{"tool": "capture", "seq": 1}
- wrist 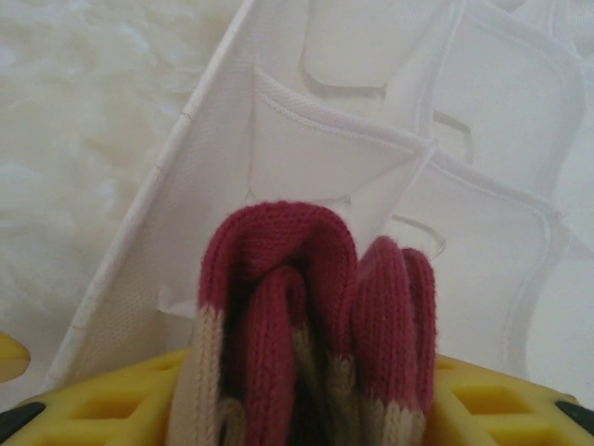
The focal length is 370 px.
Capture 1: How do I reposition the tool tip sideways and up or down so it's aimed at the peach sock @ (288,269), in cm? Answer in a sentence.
Move the gripper 0.3 cm to the left and 3.1 cm up.
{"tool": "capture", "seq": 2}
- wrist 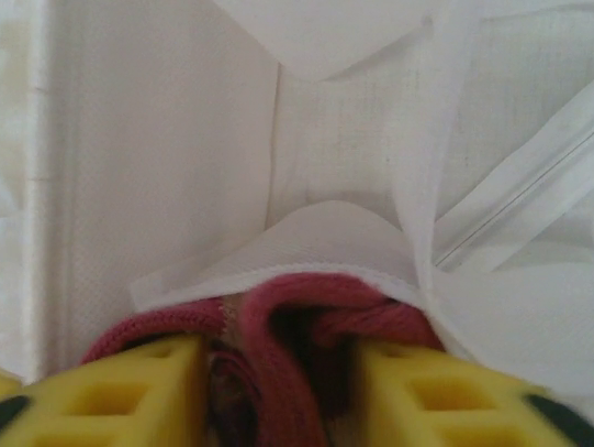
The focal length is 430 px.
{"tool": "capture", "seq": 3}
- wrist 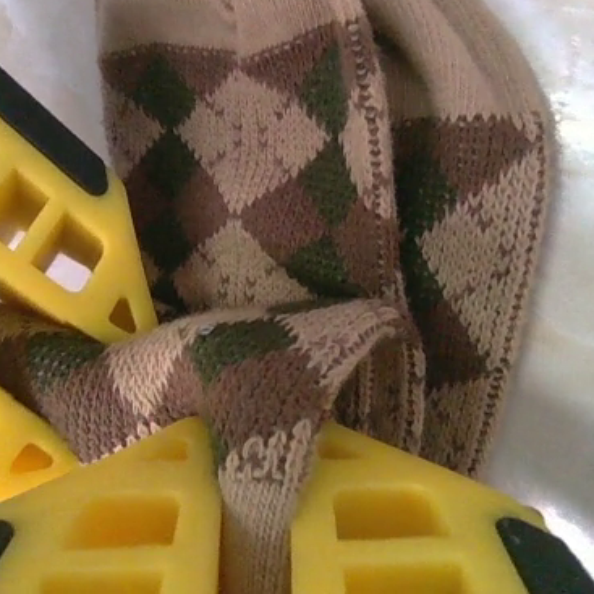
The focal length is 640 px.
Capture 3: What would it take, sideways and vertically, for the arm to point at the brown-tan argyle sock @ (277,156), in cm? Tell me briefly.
Roughly 0.5 cm to the right and 3.3 cm up.
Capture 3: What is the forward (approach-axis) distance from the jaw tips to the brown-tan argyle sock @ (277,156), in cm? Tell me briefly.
3.5 cm or so.
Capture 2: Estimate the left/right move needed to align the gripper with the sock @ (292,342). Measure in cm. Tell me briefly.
Approximately 0.3 cm to the right.
